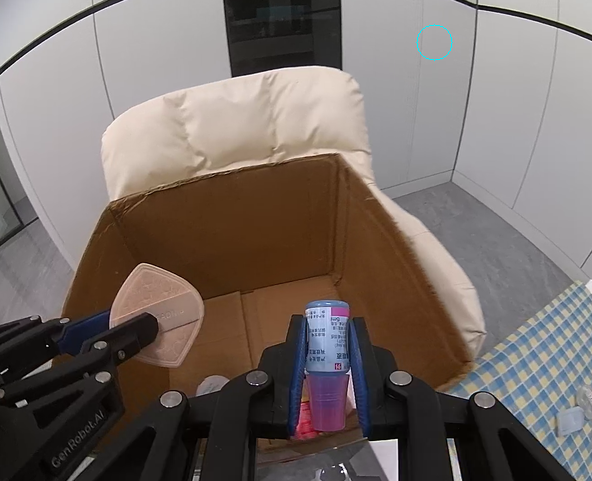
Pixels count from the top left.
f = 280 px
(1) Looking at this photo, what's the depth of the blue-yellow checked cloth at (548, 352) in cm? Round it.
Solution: 25cm
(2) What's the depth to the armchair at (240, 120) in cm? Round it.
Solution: 47cm
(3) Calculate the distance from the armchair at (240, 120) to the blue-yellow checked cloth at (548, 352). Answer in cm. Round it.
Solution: 64cm
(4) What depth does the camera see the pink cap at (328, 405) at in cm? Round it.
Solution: 10cm
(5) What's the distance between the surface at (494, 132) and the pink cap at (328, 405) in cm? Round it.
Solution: 143cm
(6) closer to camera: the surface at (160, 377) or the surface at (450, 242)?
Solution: the surface at (160, 377)
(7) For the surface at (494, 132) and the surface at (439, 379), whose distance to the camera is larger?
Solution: the surface at (494, 132)
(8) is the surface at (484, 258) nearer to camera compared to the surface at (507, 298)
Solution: no
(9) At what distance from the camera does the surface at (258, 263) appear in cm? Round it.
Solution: 40cm
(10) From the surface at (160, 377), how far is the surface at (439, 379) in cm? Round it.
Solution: 34cm
